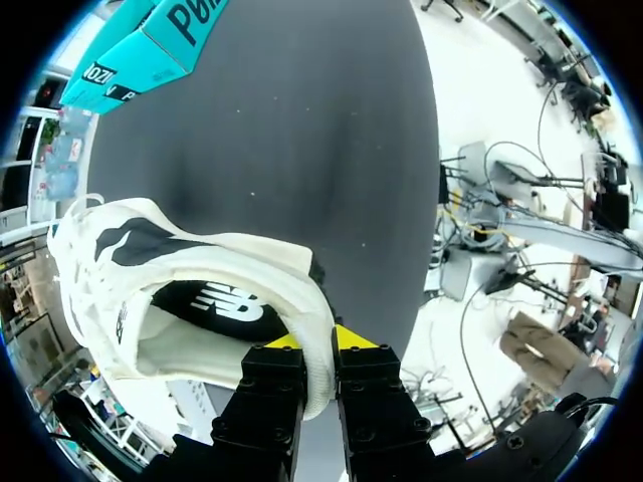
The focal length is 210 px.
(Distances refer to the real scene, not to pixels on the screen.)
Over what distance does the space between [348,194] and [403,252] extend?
115 mm

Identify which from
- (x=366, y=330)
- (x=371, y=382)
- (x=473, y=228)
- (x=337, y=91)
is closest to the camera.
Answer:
(x=371, y=382)

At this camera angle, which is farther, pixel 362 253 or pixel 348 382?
pixel 362 253

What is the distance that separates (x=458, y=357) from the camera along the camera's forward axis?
128.9 centimetres

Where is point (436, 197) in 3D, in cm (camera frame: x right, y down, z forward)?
(17.0, -7.3, 27.7)

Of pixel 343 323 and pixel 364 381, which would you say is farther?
pixel 343 323

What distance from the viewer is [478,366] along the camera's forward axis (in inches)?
53.01

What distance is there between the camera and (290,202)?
0.268 metres

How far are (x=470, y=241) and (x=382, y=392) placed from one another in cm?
109.3

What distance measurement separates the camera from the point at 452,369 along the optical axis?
130.9cm

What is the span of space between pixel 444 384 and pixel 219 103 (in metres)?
2.172

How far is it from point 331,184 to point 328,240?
74mm

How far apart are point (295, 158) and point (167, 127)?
23.0cm

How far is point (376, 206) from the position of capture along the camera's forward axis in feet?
0.902

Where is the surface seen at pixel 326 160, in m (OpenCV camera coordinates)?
(0.005, -0.112, 0.260)

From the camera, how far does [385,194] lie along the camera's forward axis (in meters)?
0.272

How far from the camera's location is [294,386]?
0.070 m

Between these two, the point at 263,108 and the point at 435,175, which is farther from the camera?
the point at 435,175

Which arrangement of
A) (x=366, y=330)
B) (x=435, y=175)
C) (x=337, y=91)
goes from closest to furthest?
(x=337, y=91)
(x=435, y=175)
(x=366, y=330)

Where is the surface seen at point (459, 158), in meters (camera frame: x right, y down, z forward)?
(0.664, -0.428, 0.802)

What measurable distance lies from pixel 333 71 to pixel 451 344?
1710 mm

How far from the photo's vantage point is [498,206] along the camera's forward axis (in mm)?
710

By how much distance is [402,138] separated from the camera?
0.257 metres
